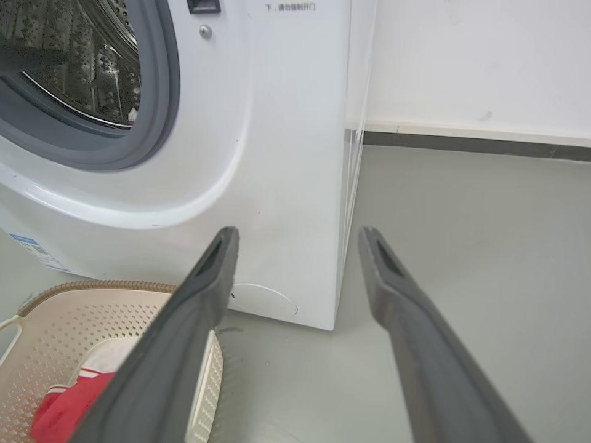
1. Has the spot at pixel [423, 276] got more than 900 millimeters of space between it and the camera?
Nope.
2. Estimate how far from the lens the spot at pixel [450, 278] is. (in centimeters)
About 57.4 centimeters.
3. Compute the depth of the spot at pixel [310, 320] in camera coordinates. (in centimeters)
About 48.8 centimeters.
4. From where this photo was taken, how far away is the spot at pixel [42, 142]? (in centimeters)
About 35.4 centimeters.
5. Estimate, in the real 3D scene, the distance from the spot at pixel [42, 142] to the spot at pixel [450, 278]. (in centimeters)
About 66.9 centimeters.
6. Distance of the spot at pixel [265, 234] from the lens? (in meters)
About 0.341 meters.
